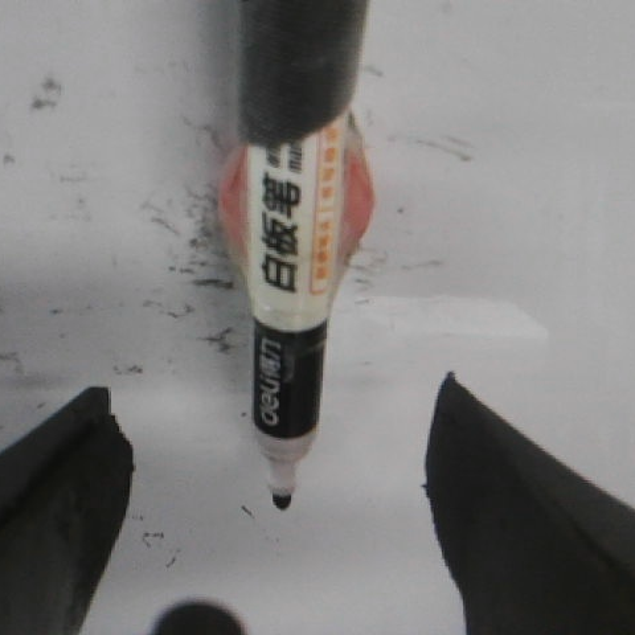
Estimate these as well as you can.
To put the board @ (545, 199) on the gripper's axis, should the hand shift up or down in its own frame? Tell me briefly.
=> Move up.
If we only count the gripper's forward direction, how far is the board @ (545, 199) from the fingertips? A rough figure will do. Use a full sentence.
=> Ignoring sideways offset, the board @ (545, 199) is ahead of the fingertips along the gripper's pointing direction by 3 centimetres.
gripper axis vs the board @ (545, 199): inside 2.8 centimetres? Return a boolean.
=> false
